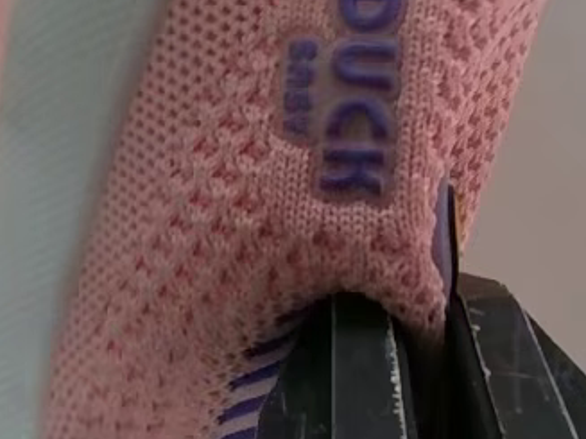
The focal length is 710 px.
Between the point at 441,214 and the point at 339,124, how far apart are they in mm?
15

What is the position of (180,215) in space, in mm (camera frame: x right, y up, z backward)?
(-12, 0, -80)

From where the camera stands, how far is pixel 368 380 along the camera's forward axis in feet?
0.214

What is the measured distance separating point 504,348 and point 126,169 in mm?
46

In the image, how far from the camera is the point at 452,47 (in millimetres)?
77

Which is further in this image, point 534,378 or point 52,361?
point 52,361

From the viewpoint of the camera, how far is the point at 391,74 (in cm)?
7.5

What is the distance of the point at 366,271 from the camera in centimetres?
7.5

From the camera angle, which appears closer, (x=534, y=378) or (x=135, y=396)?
(x=534, y=378)

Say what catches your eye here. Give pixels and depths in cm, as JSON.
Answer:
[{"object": "pink knit", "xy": [310, 103], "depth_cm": 7.6}]

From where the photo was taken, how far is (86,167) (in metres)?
0.085

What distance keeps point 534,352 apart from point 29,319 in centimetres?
6.2

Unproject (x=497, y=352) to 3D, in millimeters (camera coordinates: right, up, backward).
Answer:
(21, -13, -69)

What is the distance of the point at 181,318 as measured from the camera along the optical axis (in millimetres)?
86

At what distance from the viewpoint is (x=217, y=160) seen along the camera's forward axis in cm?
7.8

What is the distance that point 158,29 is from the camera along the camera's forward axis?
0.080 meters
